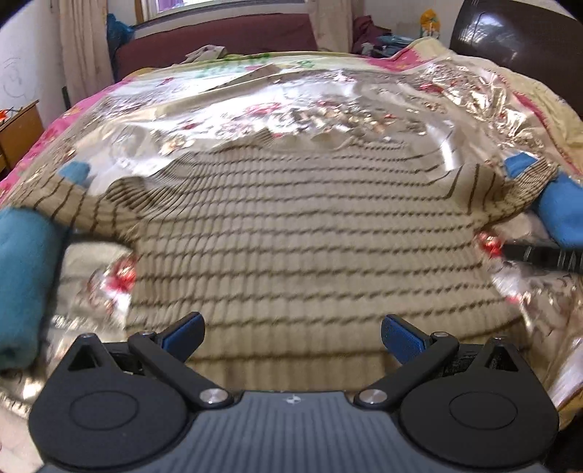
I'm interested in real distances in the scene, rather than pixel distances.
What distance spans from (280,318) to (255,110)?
0.47 meters

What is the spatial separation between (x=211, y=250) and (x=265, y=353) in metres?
0.12

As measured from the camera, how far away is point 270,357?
0.589 ft

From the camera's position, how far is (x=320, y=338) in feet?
0.60

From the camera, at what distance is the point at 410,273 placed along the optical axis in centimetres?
23.4

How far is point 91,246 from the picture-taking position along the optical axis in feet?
0.86

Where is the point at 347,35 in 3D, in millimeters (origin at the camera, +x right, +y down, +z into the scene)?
(409, -1614, 1485)

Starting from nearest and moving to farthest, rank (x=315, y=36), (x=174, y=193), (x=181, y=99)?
(x=174, y=193)
(x=181, y=99)
(x=315, y=36)

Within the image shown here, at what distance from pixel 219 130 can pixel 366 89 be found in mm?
441

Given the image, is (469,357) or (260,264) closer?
(469,357)

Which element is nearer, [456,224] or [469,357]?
[469,357]

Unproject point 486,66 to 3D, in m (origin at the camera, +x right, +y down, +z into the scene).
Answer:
(0.656, -0.629, 0.561)

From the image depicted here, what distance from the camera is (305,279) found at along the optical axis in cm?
22.9

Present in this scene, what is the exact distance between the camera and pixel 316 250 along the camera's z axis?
0.25 meters

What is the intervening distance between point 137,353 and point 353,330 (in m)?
0.15

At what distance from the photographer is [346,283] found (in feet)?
0.74

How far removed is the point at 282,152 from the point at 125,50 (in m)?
2.33

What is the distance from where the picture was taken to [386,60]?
96.5cm

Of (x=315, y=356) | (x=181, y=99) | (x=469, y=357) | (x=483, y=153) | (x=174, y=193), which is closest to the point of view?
(x=469, y=357)

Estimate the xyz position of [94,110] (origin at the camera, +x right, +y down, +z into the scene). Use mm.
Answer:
(-687, -501, 656)

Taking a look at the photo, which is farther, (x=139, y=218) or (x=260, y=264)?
(x=139, y=218)

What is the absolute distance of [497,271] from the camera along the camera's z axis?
0.24 meters

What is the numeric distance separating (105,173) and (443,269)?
1.628 ft
